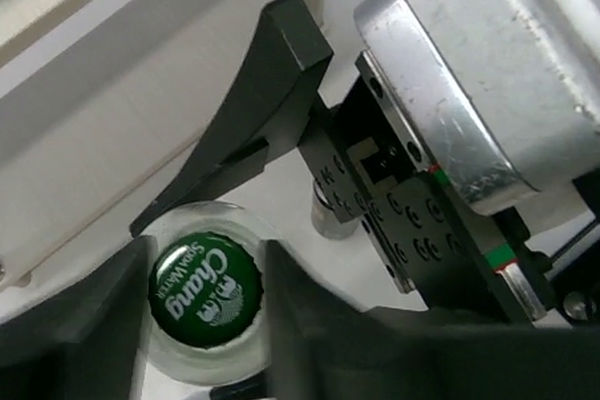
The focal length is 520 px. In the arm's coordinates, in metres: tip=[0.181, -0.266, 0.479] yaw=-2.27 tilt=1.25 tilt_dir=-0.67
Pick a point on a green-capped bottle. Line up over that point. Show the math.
Green-capped bottle: pixel (207, 281)
Going straight down, the gripper lands at: (207, 244)
Error right in the image: about 0.003 m
Error up in the image: about -0.014 m
Image right, in the arm's axes = (cos(yaw), sin(yaw)) = (cos(-2.27), sin(-2.27)) = (-0.644, -0.765)
Image up, in the arm's axes = (-sin(yaw), cos(yaw)) = (0.765, -0.644)
Move = error right * image right + error up * image up = 0.003 * (-0.644, -0.765) + (-0.014) * (0.765, -0.644) = (-0.013, 0.007) m
Goal = tip + move = (0.181, -0.266) + (-0.013, 0.007) = (0.168, -0.259) m
Distance to move = sqrt((-0.013)^2 + 0.007^2) = 0.015 m
Already lined up (within 0.02 m)? 0.015 < 0.02, so yes
